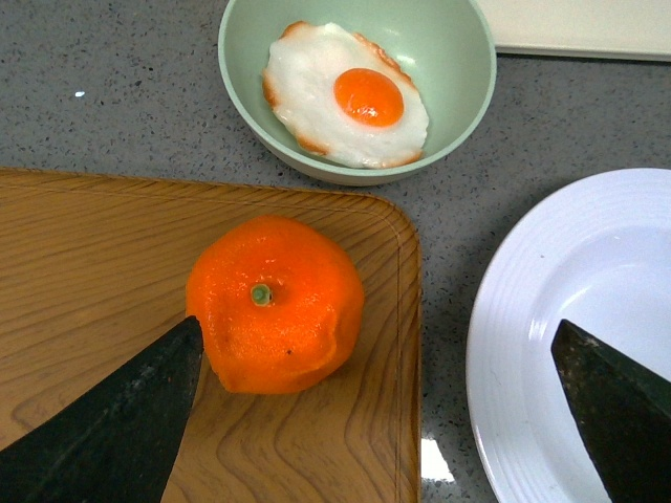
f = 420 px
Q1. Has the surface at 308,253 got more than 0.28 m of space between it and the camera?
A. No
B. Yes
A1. A.

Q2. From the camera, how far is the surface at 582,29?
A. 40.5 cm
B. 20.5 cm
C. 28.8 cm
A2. C.

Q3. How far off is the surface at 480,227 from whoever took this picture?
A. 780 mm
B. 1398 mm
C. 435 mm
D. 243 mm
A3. D.

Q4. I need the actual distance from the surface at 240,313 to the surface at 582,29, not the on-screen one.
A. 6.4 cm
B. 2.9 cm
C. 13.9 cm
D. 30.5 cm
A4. D.

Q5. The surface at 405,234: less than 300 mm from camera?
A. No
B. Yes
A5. B.

